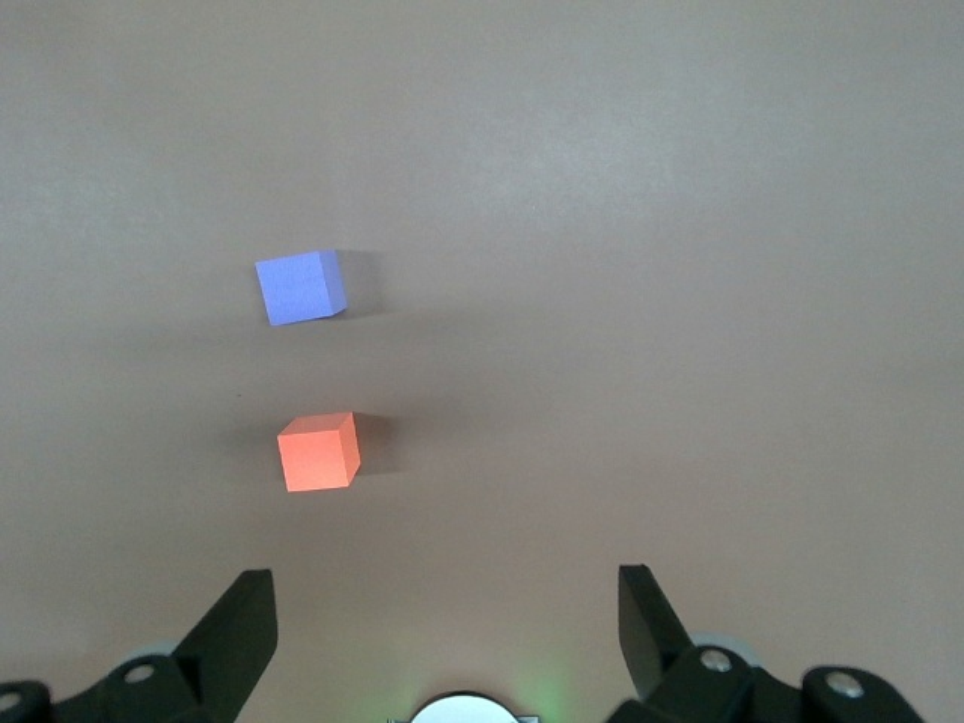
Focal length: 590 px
If you cropped rows off the bottom of the photo one at a time, which of the orange block near (320, 445) or the blue block near (303, 289) would disappear first?
1) the orange block
2) the blue block
-> 1)
With col = int(2 * x / width), which index would the orange block near (320, 445) get, column 1 or column 0?
1) column 1
2) column 0
-> 2)
